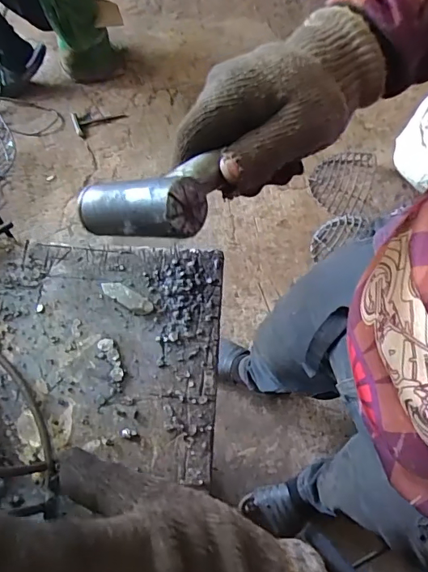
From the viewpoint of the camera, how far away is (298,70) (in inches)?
10.49

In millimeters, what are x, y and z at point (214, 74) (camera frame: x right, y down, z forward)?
(0, -129, 283)

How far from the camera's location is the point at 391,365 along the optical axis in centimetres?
26.2

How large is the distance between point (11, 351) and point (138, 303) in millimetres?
90

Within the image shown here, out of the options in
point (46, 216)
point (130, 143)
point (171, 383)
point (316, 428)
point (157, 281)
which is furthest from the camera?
point (130, 143)

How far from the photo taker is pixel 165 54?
175.7cm

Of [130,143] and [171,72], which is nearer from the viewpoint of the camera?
[130,143]

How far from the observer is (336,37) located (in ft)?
0.939

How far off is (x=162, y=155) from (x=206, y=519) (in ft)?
4.717

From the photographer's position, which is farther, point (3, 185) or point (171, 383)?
point (3, 185)

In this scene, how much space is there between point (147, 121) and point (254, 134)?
1407 millimetres

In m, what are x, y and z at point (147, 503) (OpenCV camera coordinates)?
(-0.031, 0.101, 0.208)

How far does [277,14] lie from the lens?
1.903 metres

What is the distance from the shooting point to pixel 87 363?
29.3 centimetres

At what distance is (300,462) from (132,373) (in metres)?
0.950

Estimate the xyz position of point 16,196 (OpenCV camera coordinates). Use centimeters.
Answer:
(-61.5, -27.7, 139.6)

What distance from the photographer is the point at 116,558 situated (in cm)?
16.2

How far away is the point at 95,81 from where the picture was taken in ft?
5.151

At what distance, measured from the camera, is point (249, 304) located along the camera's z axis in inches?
51.62

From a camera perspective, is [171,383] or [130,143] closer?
[171,383]

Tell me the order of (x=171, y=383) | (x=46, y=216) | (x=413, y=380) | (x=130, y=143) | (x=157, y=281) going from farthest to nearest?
1. (x=130, y=143)
2. (x=46, y=216)
3. (x=157, y=281)
4. (x=171, y=383)
5. (x=413, y=380)

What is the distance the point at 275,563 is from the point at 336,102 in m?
0.245

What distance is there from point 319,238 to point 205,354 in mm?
1137
